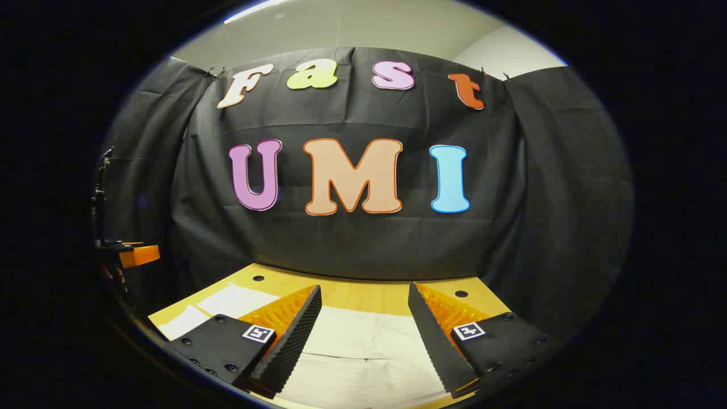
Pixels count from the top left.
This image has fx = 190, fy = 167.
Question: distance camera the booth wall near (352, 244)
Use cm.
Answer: 65.6

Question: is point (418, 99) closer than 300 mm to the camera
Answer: No.

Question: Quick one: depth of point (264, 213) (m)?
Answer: 0.630

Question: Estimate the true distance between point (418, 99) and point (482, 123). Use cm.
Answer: 29.9

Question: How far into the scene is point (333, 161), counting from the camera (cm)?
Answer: 58.5

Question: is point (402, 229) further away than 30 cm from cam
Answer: Yes.

